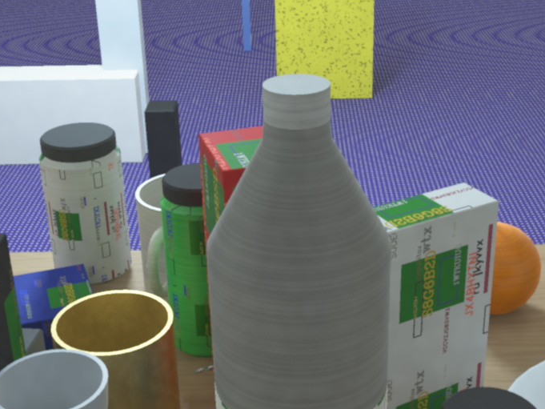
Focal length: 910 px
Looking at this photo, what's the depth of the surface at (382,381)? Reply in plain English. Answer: 44.5 cm, roughly.
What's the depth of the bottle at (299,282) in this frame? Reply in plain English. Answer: I'd say 39.5 cm.
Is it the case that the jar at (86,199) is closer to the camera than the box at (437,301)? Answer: Nope.
